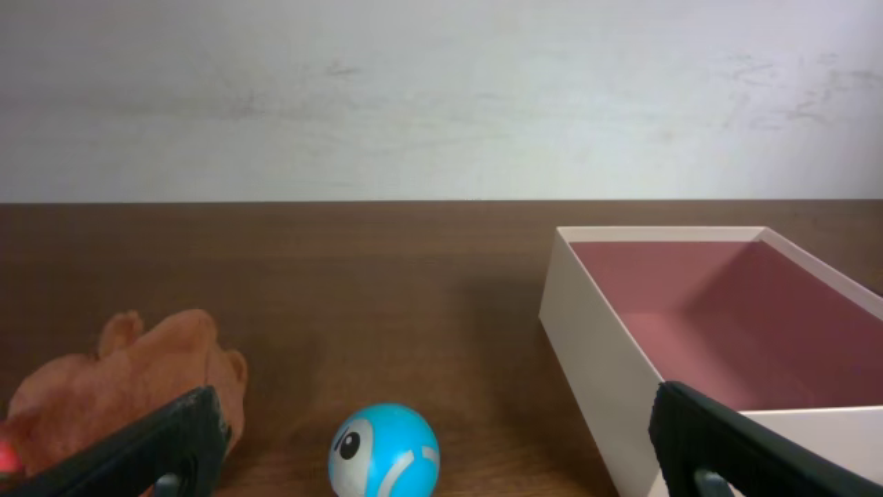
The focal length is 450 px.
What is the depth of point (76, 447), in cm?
20.9
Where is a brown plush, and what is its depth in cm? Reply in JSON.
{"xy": [87, 394], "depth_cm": 22.1}
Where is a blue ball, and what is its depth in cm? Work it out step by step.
Pixel: (384, 461)
Opposite edges: (330, 450), (438, 450)
Size in the image = 438 - 330 = 108 px
Real size ~ 5.5 cm
Distance = focal length * real size / size in the image = 450 * 5.5 / 108 = 22.9 cm
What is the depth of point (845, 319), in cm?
31.2
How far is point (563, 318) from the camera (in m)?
0.348
